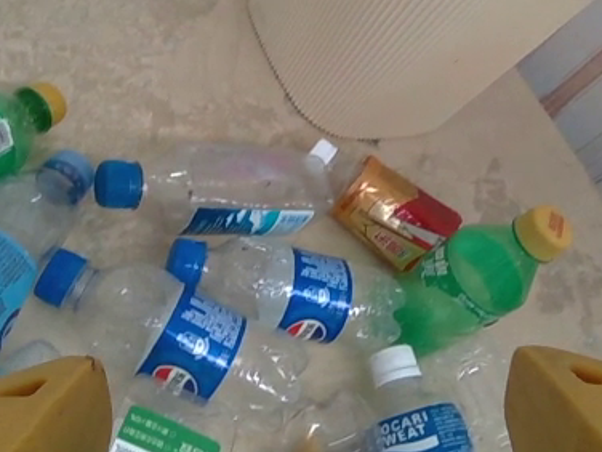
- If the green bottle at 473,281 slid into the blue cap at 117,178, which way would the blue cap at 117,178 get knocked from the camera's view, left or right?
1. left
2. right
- 1
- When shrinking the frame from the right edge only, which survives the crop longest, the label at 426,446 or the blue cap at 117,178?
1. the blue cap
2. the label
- 1
